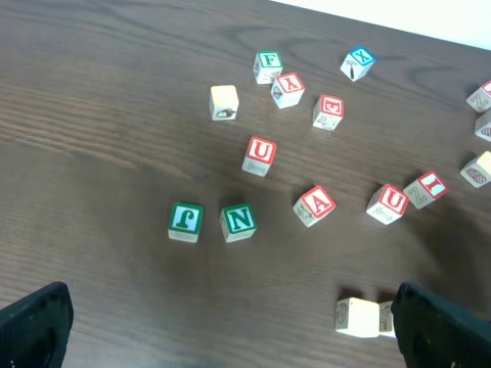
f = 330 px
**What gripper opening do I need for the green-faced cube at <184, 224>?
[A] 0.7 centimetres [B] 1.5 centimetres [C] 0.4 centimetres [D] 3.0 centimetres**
D

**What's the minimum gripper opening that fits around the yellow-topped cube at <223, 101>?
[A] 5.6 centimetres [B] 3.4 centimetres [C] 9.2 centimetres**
B

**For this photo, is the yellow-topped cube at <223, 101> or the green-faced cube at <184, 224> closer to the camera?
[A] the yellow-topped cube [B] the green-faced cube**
B

